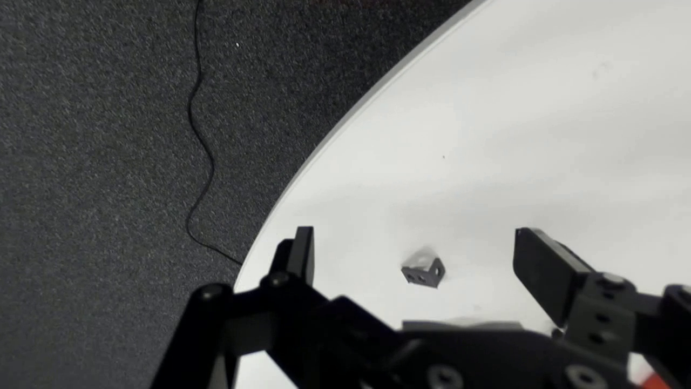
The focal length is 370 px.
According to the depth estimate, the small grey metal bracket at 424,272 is 26.9 centimetres from the camera.
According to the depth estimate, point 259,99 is 101.8 centimetres from the camera.
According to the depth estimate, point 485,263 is 27.0 centimetres from the camera.
